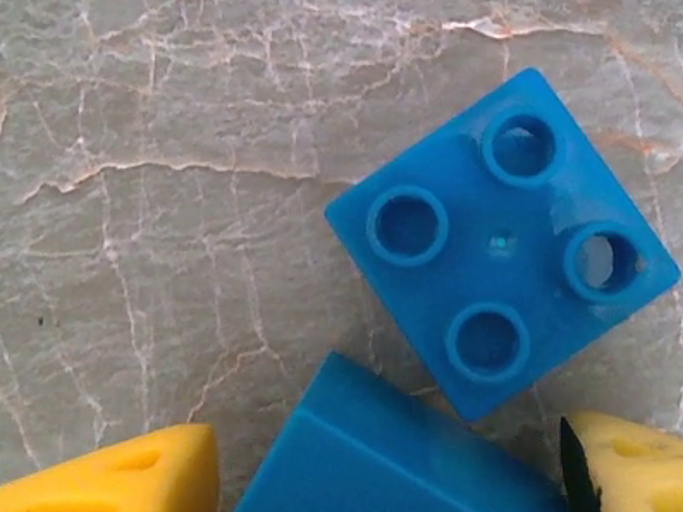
Tell me which of the grey marbled tabletop at <105, 48> and pixel <572, 262> sits nearer to the lens.
a: pixel <572, 262> b: the grey marbled tabletop at <105, 48>
Answer:
a
Looking at this photo, what's the depth of pixel <346, 310>?
a: 6.4 cm b: 4.1 cm c: 10.2 cm
Answer:
c
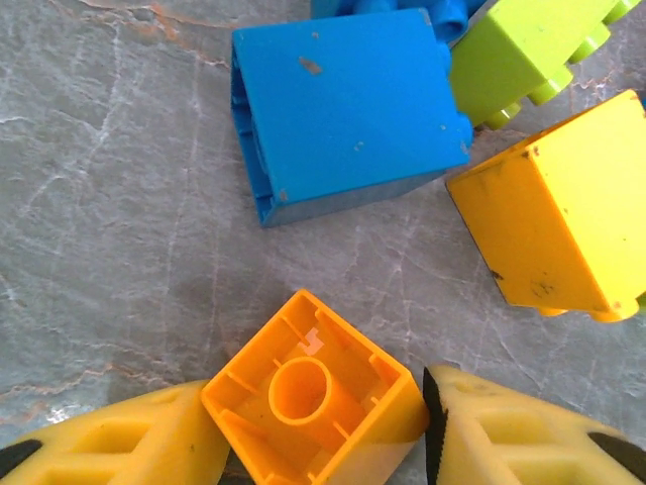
Tell me which of pixel <284, 130> and pixel <71, 211> sits nearer to the lens.
a: pixel <284, 130> b: pixel <71, 211>
Answer:
a
Looking at this photo, what's the depth of the orange brick at <303, 389>?
a: 4.0 cm b: 5.8 cm c: 8.4 cm
Answer:
c
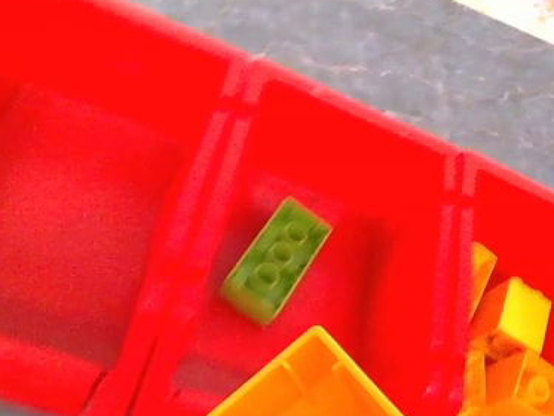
Tell me which of pixel <187, 236> and the green brick at <277, 259> sits nearer to the lens.
a: pixel <187, 236> b: the green brick at <277, 259>
Answer:
a
Looking at this photo, what's the depth of pixel <505, 241>?
a: 114.2 cm b: 204.7 cm c: 63.6 cm d: 35.5 cm
Answer:
d
